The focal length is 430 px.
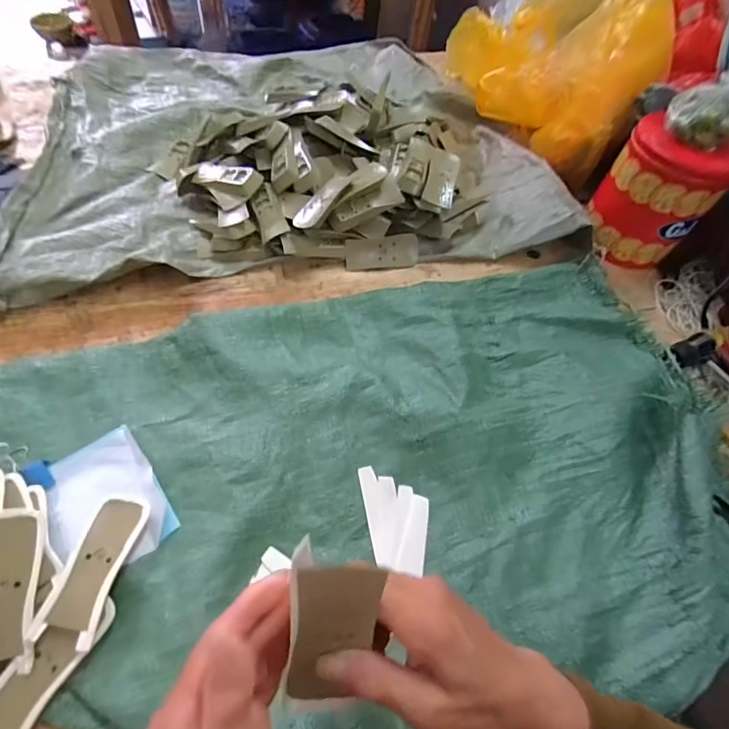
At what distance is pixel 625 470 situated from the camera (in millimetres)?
478

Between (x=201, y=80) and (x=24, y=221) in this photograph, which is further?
(x=201, y=80)

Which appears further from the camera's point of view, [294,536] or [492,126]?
[492,126]

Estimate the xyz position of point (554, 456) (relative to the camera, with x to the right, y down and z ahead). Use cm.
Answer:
(21.1, 10.4, 48.5)

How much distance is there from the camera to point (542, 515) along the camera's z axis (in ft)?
1.455

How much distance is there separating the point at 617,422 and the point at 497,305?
213 millimetres

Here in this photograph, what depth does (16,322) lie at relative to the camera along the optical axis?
50.9 centimetres

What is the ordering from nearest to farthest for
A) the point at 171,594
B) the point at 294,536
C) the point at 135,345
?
the point at 171,594
the point at 294,536
the point at 135,345

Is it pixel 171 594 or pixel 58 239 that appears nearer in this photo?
pixel 171 594

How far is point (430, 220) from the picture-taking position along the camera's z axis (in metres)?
0.658

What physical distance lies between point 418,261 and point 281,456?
14.32 inches

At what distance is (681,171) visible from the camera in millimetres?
601

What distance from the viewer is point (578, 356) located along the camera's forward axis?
1.864ft

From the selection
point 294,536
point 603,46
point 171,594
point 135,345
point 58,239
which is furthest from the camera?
point 603,46

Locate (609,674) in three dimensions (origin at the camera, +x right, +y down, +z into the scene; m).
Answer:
(0.215, 0.274, 0.377)

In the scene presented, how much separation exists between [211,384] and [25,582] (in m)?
0.234

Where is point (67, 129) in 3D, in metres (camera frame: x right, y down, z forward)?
(-0.492, -0.387, 0.692)

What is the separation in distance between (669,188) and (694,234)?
0.500 feet

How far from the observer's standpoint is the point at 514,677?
0.225 meters

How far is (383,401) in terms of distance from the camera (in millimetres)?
472

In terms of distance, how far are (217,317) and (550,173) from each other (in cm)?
56.4

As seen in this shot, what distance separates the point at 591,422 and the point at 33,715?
0.586m

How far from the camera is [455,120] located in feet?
2.892
